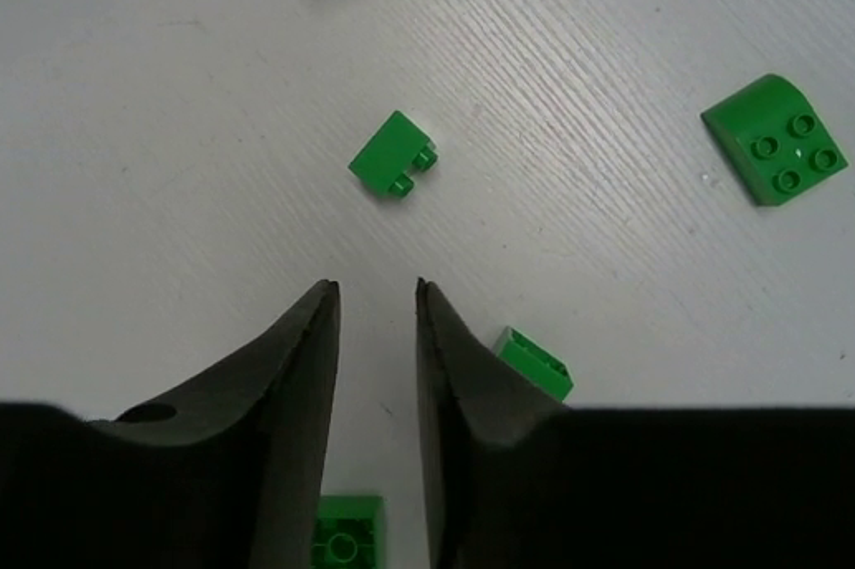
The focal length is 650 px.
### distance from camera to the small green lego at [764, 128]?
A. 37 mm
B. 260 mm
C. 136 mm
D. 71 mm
B

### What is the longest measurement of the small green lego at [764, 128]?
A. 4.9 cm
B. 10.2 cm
A

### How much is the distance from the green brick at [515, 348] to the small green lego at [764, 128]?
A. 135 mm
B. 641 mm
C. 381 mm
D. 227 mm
A

